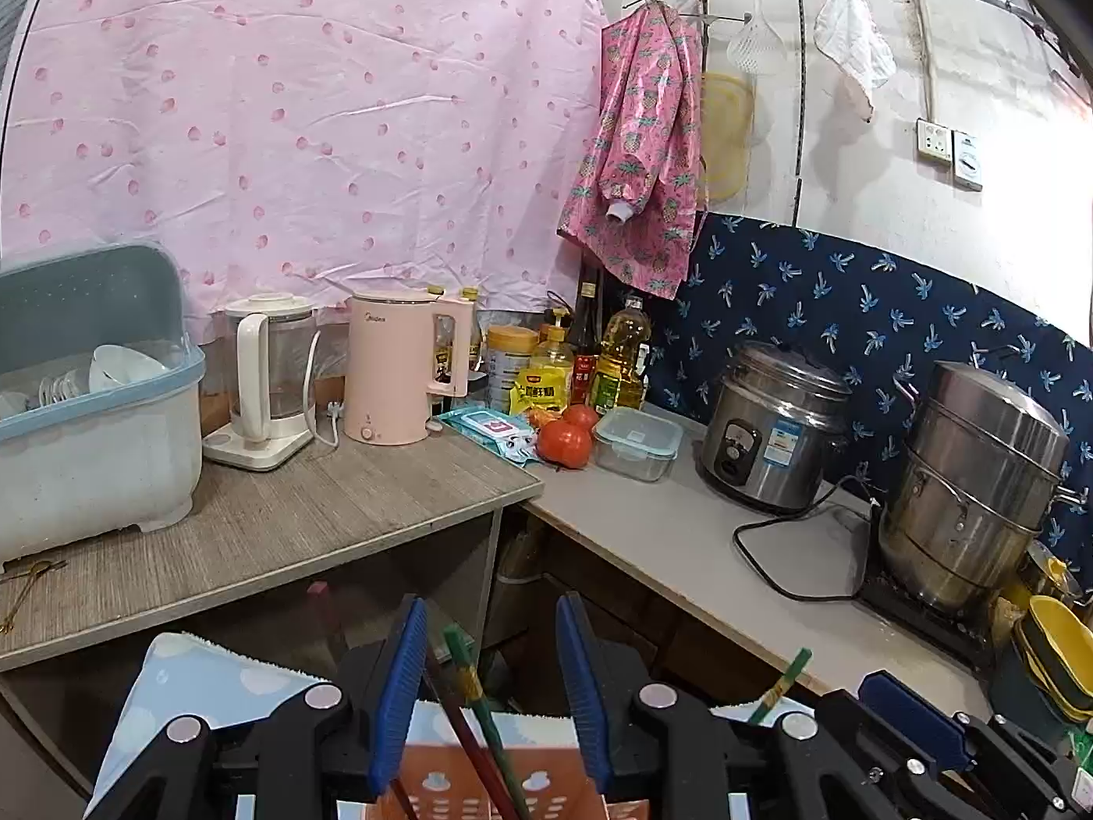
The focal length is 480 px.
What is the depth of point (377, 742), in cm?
7.0
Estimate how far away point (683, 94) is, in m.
0.75
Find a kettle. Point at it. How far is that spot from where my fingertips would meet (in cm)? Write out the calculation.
Where the fingertips would meet: at (489, 605), depth ~ 13.1 cm
Kettle: at (392, 383), depth ~ 69.8 cm
Ahead = object depth - fingertip depth = 69.8 - 13.1 = 56.7 cm
Right of the fingertips ~ -14.6 cm
Down from the fingertips ~ -17.9 cm
Total distance = sqrt(ahead**2 + right**2 + down**2) = sqrt(56.7**2 + (-14.6)**2 + (-17.9)**2) = 61.2 cm
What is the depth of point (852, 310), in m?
0.72
